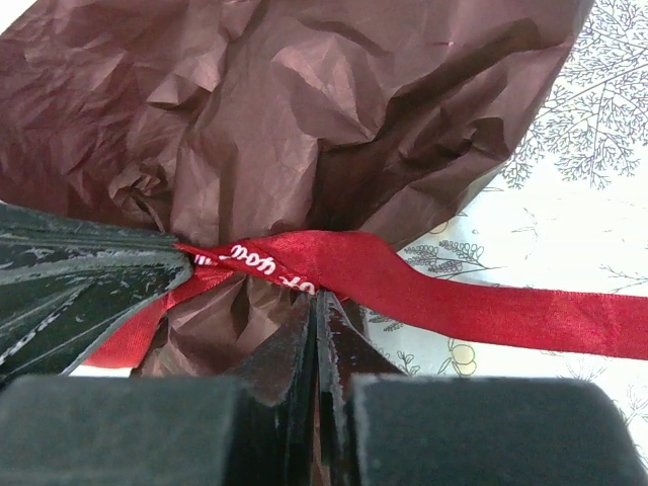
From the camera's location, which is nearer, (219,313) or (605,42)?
(219,313)

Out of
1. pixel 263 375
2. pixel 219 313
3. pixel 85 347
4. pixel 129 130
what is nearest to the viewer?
pixel 263 375

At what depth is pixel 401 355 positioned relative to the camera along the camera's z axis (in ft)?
0.648

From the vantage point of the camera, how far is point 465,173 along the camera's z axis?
165 mm

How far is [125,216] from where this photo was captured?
19.5 cm

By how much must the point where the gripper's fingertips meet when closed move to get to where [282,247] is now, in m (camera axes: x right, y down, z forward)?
(-0.012, -0.018, -0.001)

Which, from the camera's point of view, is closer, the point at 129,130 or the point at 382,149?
the point at 382,149

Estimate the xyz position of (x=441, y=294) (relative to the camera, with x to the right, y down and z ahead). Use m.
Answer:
(0.052, 0.023, 0.193)

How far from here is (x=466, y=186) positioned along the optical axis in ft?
0.564

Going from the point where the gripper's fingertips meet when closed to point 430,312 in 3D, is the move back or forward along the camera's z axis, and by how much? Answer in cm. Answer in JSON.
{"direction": "forward", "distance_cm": 4.1}

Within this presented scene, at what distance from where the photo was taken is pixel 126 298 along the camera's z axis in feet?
0.495

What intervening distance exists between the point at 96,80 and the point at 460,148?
14.7 centimetres

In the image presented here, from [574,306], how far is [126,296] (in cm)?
17.5

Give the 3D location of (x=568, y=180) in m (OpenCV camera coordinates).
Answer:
(0.105, -0.027, 0.189)

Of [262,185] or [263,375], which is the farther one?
[262,185]

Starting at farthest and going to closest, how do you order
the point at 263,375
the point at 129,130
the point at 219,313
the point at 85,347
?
1. the point at 129,130
2. the point at 219,313
3. the point at 85,347
4. the point at 263,375

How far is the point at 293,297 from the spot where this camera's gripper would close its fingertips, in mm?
15

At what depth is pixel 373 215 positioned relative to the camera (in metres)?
0.169

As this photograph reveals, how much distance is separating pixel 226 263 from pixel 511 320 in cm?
12.2

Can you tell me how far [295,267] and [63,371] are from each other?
8.4cm

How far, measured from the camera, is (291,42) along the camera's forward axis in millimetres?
151

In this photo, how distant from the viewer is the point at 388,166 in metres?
0.164

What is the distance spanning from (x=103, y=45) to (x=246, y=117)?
0.070 m

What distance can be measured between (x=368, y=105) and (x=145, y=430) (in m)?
0.132

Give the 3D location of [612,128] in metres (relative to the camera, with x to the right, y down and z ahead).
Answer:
(0.123, -0.049, 0.187)

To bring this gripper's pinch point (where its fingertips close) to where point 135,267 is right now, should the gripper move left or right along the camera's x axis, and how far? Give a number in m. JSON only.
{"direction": "left", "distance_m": 0.061}

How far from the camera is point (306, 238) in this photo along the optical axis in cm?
14.8
